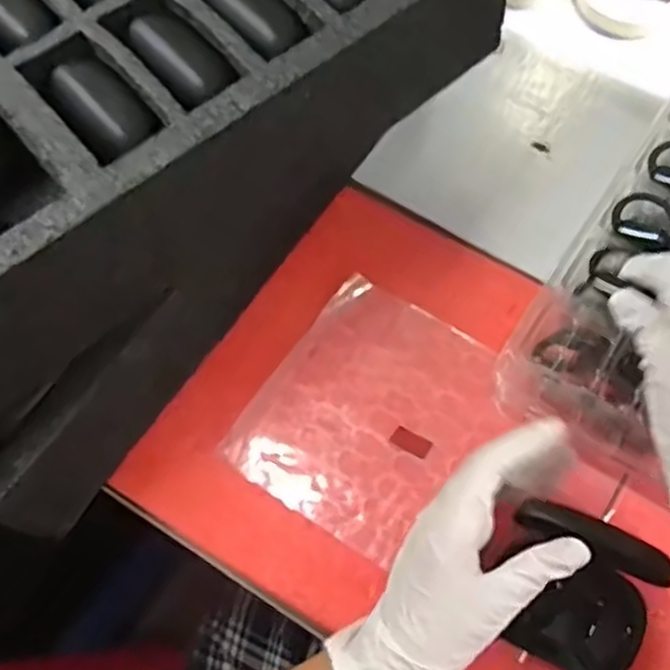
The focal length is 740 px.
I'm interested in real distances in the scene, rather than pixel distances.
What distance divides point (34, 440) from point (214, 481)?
0.102 meters

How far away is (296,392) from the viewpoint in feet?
1.615

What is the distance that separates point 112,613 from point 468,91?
1013 mm

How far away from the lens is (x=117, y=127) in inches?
16.65

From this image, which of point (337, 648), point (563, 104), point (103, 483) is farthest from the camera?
point (563, 104)

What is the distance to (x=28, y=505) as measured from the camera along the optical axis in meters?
0.434

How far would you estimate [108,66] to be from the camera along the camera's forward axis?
0.438m

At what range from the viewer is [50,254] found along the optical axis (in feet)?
1.272

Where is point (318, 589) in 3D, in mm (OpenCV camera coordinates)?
(-7, 152, 443)

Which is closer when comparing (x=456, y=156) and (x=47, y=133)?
(x=47, y=133)

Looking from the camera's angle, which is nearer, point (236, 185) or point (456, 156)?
point (236, 185)

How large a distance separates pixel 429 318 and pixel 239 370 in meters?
0.129

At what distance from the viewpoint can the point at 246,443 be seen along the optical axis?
18.94 inches

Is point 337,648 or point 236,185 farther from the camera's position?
point 236,185

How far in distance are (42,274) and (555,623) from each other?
0.318 m

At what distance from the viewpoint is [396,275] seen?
20.87 inches

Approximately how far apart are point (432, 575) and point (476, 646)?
0.042m

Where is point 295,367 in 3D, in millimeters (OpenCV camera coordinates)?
(-22, 23, 500)

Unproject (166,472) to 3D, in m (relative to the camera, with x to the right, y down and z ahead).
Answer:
(-0.100, 0.087, 0.489)

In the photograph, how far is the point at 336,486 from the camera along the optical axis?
46.4cm

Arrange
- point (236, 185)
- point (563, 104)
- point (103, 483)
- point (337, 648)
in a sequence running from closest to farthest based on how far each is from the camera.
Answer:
point (337, 648)
point (236, 185)
point (103, 483)
point (563, 104)

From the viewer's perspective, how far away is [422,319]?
50.4 cm

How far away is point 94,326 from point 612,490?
0.312 metres
